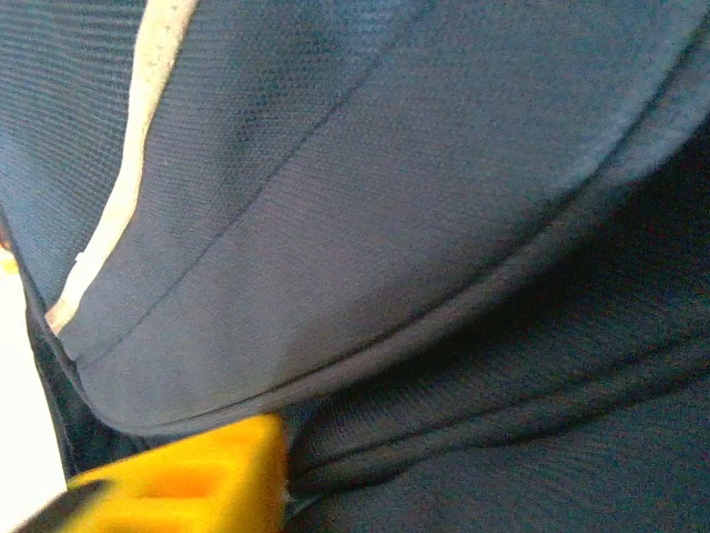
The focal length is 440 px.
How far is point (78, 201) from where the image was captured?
0.423 ft

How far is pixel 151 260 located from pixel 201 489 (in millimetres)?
67

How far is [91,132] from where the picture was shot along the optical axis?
0.116 m

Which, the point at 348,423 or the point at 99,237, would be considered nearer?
the point at 348,423

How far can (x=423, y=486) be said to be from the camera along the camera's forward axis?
7.7 cm

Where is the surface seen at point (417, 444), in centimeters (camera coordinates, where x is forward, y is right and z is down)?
(8.1, 1.2, 3.2)

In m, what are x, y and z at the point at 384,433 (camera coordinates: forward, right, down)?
(0.083, 0.006, 0.031)

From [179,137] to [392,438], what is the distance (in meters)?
0.078

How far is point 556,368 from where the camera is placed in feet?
0.231

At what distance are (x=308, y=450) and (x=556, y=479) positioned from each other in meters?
0.049

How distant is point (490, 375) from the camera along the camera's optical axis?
7.5 cm

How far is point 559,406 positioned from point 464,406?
16mm

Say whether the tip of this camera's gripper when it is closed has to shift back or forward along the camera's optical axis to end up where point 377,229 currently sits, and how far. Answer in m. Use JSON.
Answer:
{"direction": "back", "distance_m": 0.020}

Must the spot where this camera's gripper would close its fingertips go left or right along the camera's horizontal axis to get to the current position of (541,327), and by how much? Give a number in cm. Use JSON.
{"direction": "right", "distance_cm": 3.0}

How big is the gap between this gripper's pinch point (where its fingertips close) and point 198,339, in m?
0.048

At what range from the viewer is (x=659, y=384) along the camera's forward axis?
0.066 meters

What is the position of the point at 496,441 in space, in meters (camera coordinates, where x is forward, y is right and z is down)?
(0.075, 0.024, 0.030)

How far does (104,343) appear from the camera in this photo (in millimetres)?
143

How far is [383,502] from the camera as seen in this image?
8.0 centimetres

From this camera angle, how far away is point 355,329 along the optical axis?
8.0 cm

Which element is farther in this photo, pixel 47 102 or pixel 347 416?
pixel 47 102

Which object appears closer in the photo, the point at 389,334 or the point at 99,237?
the point at 389,334

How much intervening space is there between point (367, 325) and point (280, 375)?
0.027 metres

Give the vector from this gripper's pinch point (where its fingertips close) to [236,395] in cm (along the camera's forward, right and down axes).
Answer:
(1.0, -2.9, -0.6)

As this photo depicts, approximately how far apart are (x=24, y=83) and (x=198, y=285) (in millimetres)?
81
